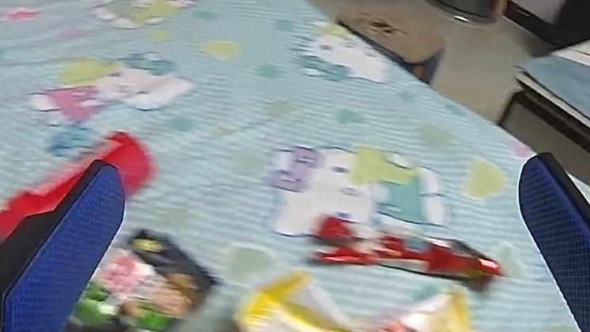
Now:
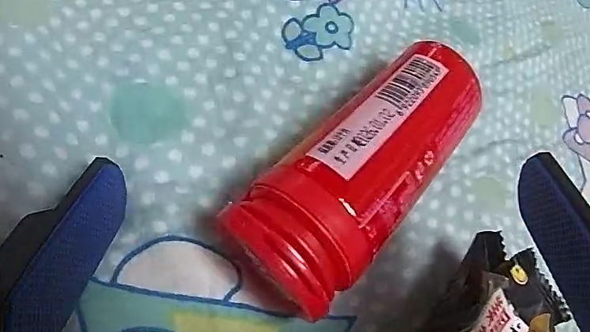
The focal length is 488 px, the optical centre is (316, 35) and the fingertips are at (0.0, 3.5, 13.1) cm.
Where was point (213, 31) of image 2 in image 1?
[8, 148]
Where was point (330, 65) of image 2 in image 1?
[71, 157]
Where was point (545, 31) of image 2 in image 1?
[271, 109]
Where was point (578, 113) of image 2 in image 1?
[291, 160]
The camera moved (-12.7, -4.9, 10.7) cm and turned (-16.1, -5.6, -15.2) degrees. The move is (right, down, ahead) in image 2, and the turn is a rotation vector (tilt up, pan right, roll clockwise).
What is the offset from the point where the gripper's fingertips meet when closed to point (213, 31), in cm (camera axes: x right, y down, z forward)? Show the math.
Same point in image 1: (8, 148)
Lens distortion: too large to triangulate
Estimated depth ~ 15.5 cm
Right of the camera = (x - centre x) * depth / focal length = (213 - 316) * 15.5 / 488 = -3.3 cm
Down from the camera = (y - centre y) * depth / focal length = (31 - 35) * 15.5 / 488 = -0.1 cm
From the fingertips = (right, down, depth) - fingertips = (-3.3, -0.1, 15.5) - (0.0, 3.5, 13.1) = (-3.3, -3.6, 2.4) cm
Would the fingertips close on that exact spot? no
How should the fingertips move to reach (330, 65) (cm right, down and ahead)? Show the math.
Same point in image 1: (71, 157)
Lens distortion: too large to triangulate
Estimated depth ~ 16.7 cm
Right of the camera = (x - centre x) * depth / focal length = (330 - 316) * 16.7 / 488 = 0.5 cm
Down from the camera = (y - centre y) * depth / focal length = (65 - 35) * 16.7 / 488 = 1.0 cm
From the fingertips = (right, down, depth) - fingertips = (0.5, 1.0, 16.7) - (0.0, 3.5, 13.1) = (0.5, -2.5, 3.6) cm
Would the fingertips close on that exact spot? no
